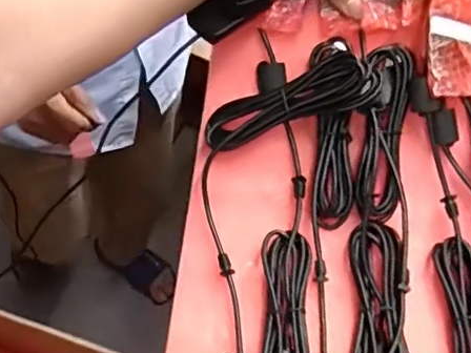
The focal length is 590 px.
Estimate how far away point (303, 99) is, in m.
0.470
